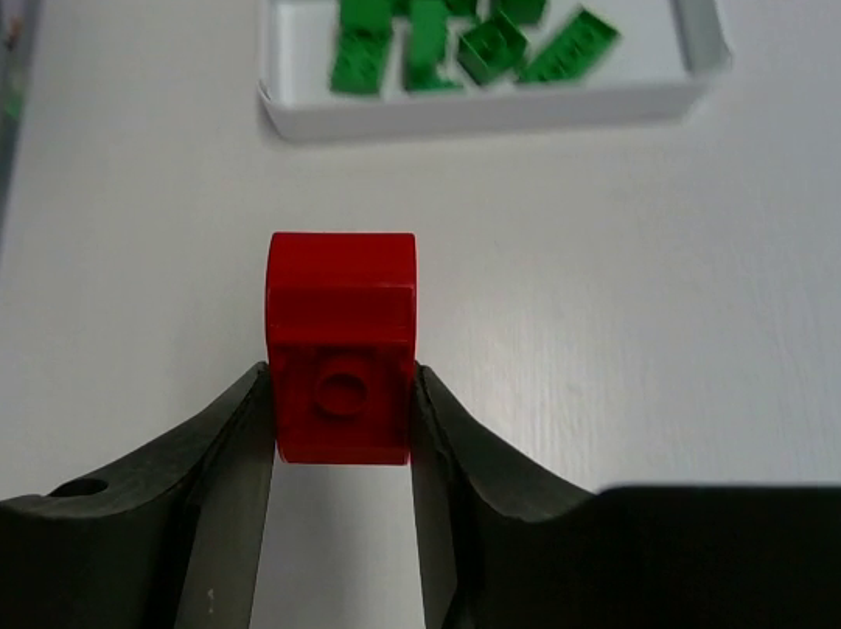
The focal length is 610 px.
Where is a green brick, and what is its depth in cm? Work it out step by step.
Location: (585, 39)
Opposite edges: (552, 40), (585, 72)
Apparent span = sqrt((585 - 552)^2 + (72 - 40)^2) = 46 px
Real span ≈ 3.0 cm
Distance = focal length * real span / apparent span = 610 * 3.0 / 46 = 39.8 cm
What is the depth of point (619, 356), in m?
0.344
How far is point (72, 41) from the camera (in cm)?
41.6
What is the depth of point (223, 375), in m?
0.356
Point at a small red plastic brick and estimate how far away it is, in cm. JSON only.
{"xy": [341, 288], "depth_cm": 12.7}
